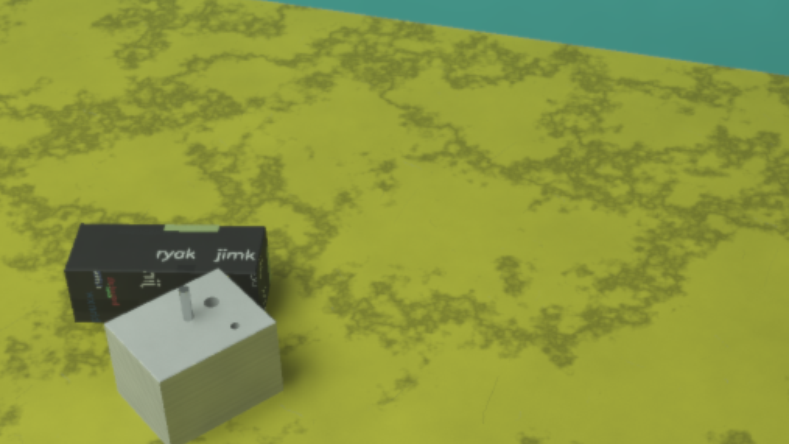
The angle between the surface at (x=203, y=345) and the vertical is 90 degrees.
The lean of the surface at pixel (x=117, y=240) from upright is 90 degrees.
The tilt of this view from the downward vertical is 51 degrees.
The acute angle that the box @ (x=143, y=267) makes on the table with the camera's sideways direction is 4 degrees.
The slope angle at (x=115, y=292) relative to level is 90 degrees.
